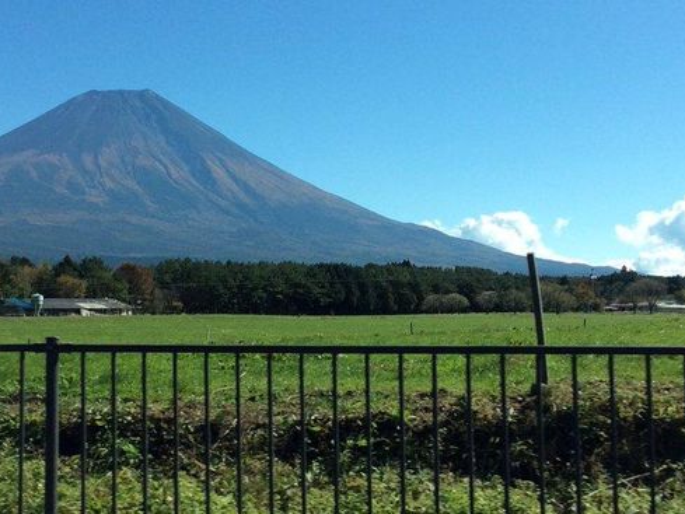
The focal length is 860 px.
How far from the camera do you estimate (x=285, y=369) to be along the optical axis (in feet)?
46.7

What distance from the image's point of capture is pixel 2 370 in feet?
50.9

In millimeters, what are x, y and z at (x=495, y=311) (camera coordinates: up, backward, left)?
(-4858, -76889, -13541)

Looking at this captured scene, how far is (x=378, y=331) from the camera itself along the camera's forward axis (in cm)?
3640

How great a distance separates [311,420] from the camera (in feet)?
25.9

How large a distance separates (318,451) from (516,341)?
12.1 meters

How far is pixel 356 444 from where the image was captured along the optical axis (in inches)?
295

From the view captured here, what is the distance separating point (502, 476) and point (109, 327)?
3877cm

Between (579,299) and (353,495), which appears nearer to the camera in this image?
(353,495)

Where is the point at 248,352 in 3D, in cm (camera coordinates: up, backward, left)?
(-49, -444, 49)

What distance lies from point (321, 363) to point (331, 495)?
9848 mm

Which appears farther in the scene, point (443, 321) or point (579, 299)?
point (579, 299)

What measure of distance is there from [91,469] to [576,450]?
421 cm

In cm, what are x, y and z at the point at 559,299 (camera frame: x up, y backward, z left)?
(-318, -6562, -1639)

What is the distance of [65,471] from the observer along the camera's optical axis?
6.49 m

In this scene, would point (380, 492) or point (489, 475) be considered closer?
point (380, 492)

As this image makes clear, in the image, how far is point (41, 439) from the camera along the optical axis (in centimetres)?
822

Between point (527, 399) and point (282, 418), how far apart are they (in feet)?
7.61

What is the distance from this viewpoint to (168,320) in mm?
58429

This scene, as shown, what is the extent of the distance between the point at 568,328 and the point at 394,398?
19.0 m

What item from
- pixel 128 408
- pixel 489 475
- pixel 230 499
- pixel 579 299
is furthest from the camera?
pixel 579 299

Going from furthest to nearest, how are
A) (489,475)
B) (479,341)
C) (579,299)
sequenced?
(579,299) → (479,341) → (489,475)

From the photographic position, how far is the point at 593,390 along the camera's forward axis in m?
8.25
